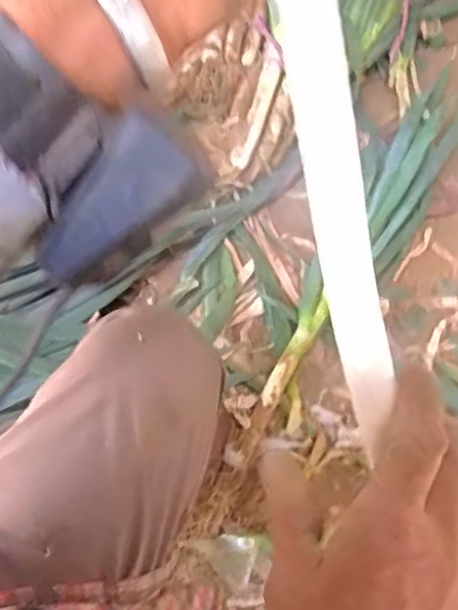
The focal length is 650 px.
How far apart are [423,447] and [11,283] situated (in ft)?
2.33

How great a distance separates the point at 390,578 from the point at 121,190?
0.17m

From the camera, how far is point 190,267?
1.03 m

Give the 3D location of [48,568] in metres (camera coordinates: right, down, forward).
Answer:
(-0.117, 0.170, 0.404)

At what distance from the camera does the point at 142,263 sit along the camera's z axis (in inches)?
40.92

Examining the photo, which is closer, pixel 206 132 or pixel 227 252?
pixel 227 252

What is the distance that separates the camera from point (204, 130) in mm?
1185

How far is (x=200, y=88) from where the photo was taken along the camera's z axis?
123.0 cm

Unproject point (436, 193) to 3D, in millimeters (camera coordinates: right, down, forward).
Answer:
(362, -191, 1151)

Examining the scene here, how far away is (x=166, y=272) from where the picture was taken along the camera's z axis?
1.04 metres

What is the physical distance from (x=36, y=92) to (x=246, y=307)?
0.79 meters

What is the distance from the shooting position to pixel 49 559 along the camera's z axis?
40.4cm

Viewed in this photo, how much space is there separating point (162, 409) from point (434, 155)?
0.86m

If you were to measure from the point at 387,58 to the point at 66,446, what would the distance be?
3.823 feet

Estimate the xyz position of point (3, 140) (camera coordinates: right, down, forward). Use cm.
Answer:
(-7.5, -5.4, 22.5)

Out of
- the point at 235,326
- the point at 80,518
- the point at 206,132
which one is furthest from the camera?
the point at 206,132

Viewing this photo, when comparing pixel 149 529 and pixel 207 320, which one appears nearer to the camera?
pixel 149 529

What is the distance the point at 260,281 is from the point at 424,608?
2.677 ft

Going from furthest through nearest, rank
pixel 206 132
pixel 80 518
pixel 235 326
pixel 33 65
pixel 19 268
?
1. pixel 206 132
2. pixel 235 326
3. pixel 19 268
4. pixel 80 518
5. pixel 33 65

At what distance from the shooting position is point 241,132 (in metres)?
1.11

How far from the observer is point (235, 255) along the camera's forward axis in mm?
1042

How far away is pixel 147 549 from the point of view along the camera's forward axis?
44.8 centimetres

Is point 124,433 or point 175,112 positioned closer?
point 124,433
